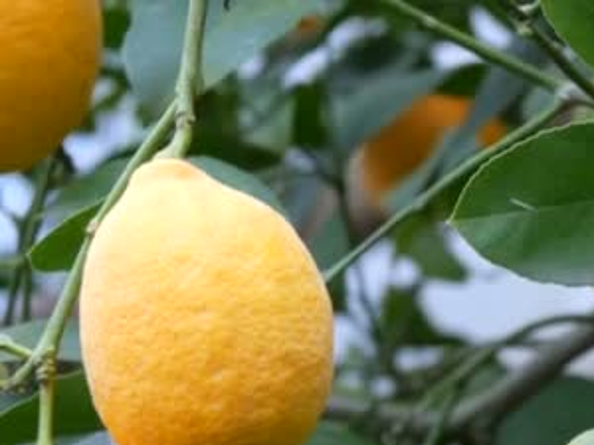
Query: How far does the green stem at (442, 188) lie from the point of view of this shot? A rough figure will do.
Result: 0.87 meters
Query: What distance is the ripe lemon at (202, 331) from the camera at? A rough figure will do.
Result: 0.66 meters
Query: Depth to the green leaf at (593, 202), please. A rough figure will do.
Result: 0.74 meters
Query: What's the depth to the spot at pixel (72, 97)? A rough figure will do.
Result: 0.77 meters
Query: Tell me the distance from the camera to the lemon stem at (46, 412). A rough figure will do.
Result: 0.73 meters
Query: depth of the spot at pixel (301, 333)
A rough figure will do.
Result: 0.67 meters
